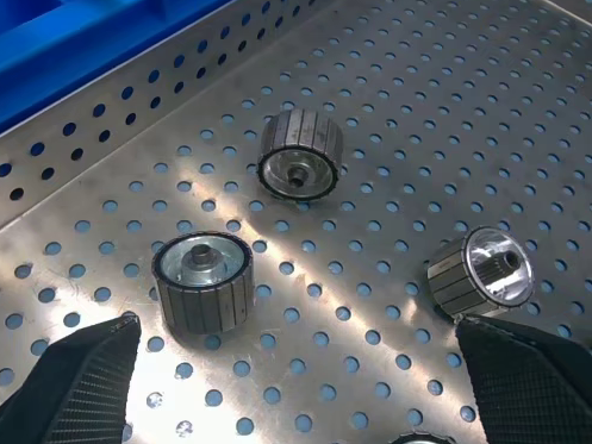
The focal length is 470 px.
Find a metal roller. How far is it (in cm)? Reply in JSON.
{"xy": [205, 268], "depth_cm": 18.0}
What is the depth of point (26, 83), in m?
0.188
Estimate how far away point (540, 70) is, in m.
0.319
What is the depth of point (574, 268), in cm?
24.4
